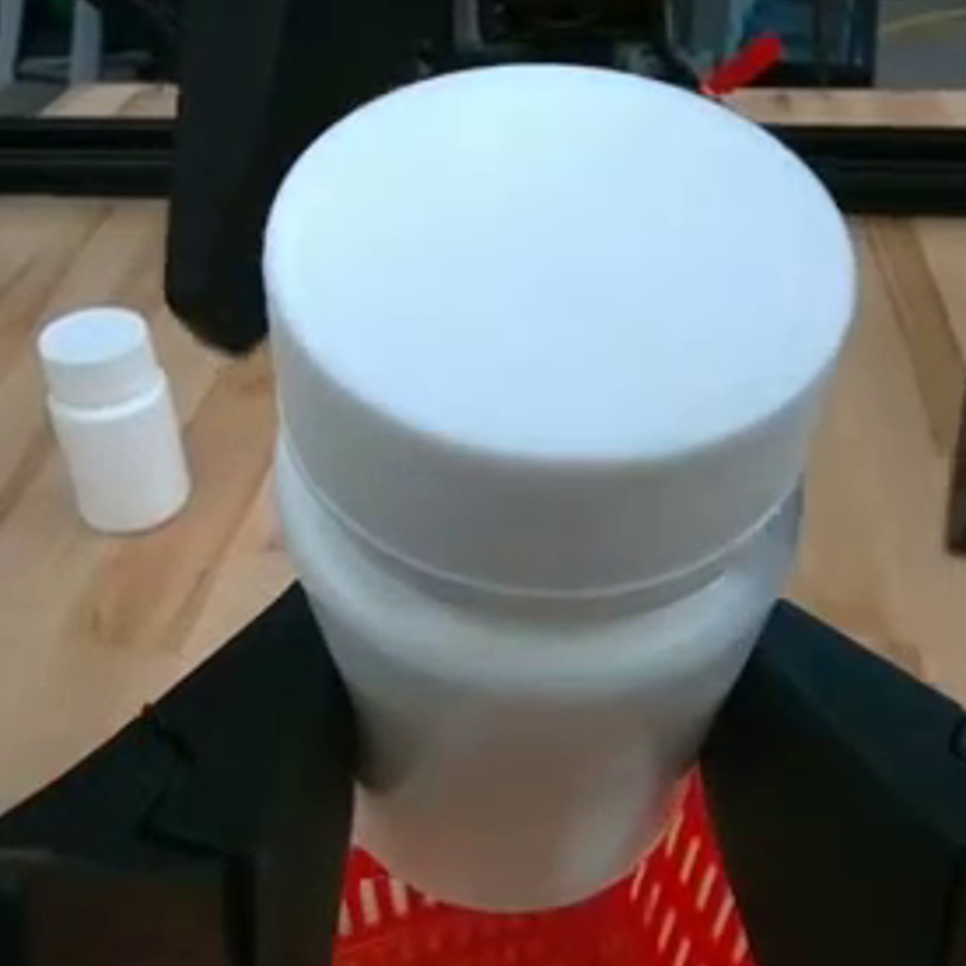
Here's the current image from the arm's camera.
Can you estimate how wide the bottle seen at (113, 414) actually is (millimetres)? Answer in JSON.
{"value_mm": 40}

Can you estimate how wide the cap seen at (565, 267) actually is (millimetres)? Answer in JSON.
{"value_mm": 31}

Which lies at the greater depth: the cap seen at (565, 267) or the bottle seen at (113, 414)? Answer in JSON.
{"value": "bottle"}

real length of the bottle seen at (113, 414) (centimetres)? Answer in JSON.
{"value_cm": 7.7}

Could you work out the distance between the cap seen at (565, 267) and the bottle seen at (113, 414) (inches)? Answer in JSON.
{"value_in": 12.9}

